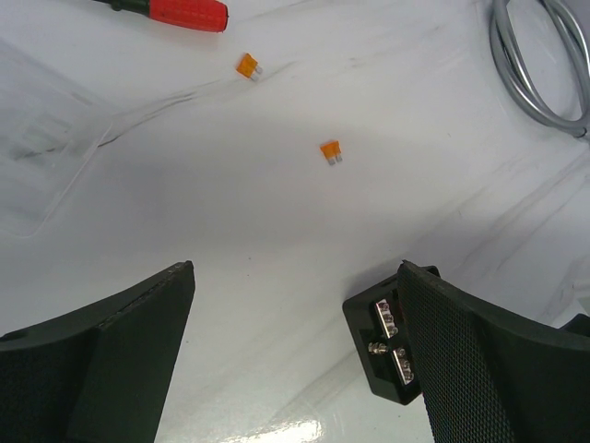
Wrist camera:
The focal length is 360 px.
Which sits in front relative to the camera, pixel x=361, y=149 or pixel x=437, y=409?
Pixel x=437, y=409
Which sits in front relative to the camera, pixel x=278, y=363 or pixel x=543, y=98?
Pixel x=278, y=363
Which sits in front relative to the camera, pixel x=422, y=173 or pixel x=36, y=264?
Pixel x=36, y=264
Distance of pixel x=250, y=252 from the lens in centimeters?
26.9 centimeters
Work out how far pixel x=543, y=98 is from pixel x=250, y=252. (in centimeters)
53.8 centimeters
What's the spatial distance between pixel x=422, y=173 and pixel x=361, y=149 in centimeters?
8.0 centimeters
Tell me the distance between pixel x=437, y=409 and pixel x=36, y=264. (in centimeters)
21.8 centimeters
